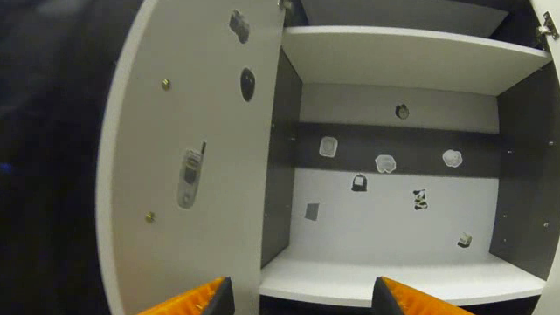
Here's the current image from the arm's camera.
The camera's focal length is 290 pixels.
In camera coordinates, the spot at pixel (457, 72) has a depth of 18 inches.
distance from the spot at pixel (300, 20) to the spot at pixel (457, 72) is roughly 13 inches
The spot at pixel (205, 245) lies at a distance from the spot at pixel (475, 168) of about 23 inches.
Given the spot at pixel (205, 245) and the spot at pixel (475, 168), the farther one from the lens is the spot at pixel (475, 168).
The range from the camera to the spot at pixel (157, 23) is 6 inches.
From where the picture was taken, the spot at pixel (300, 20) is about 20 inches away.
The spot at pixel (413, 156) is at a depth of 22 inches.
